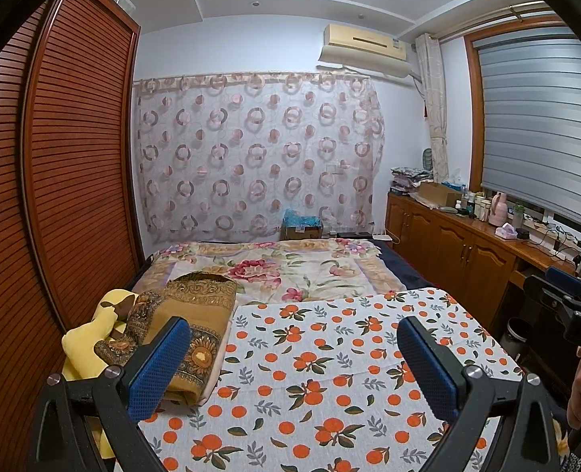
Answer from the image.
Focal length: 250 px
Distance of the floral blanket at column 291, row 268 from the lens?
3.9 feet
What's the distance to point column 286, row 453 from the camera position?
0.7 feet
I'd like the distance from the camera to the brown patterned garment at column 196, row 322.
1.2 feet
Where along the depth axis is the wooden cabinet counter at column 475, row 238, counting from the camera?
4.0 feet
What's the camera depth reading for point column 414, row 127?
6.8 feet
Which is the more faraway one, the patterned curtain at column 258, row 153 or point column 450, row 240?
The patterned curtain at column 258, row 153
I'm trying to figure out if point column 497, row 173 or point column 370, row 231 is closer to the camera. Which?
Point column 497, row 173
